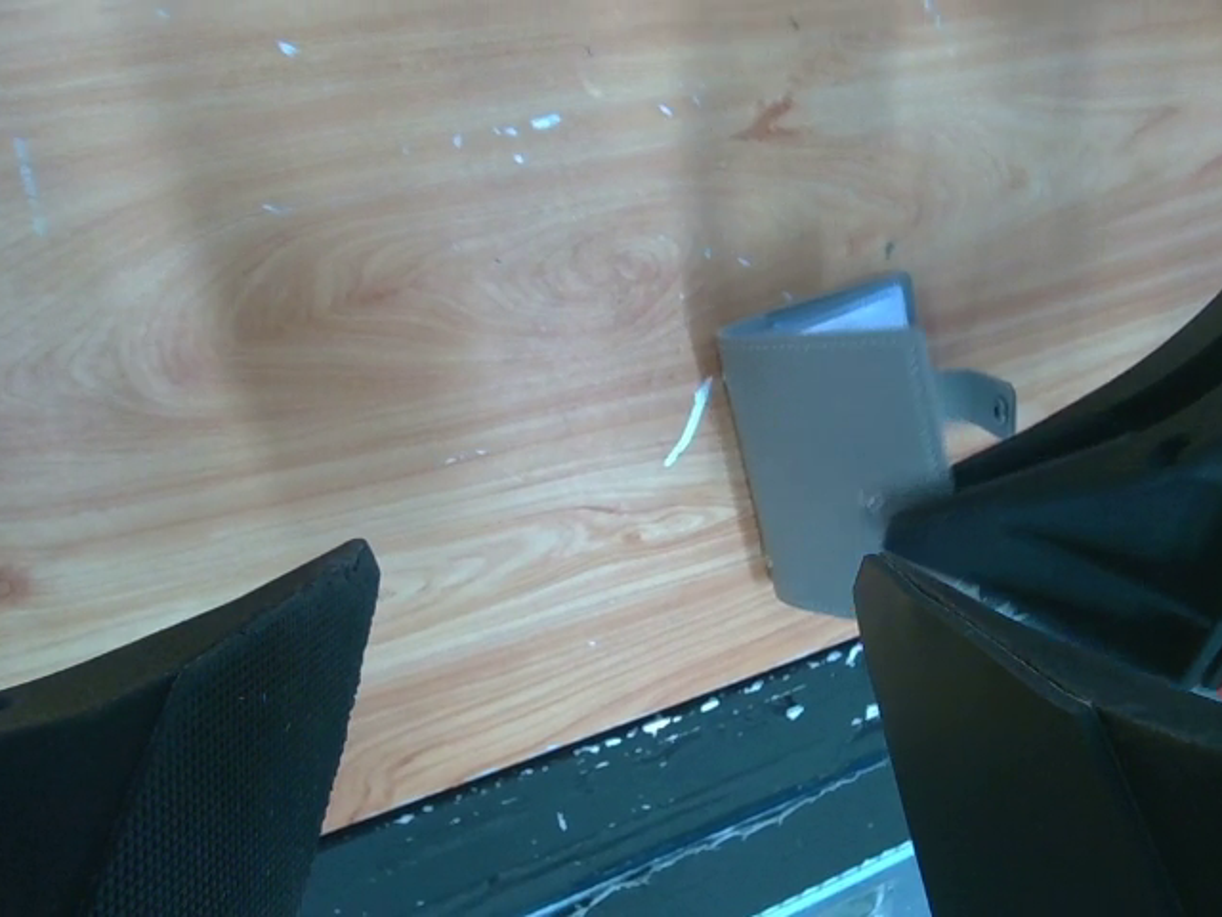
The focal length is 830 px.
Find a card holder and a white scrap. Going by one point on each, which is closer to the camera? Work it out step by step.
Card holder: pixel (844, 400), depth ≈ 24.3 cm
White scrap: pixel (703, 392), depth ≈ 28.4 cm
Comparison: 24.3 < 28.4
Closer: card holder
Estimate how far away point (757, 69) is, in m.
0.26
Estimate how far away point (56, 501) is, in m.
0.22
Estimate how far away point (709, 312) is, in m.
0.28
